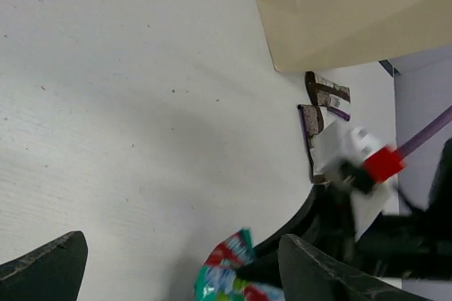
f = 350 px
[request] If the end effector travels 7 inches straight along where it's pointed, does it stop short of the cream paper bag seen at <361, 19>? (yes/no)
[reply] Yes.
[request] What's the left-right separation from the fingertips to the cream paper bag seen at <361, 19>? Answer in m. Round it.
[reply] 0.21 metres right.
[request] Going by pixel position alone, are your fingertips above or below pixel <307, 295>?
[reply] Above.
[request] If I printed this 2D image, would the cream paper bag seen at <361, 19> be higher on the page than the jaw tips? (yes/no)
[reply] Yes.
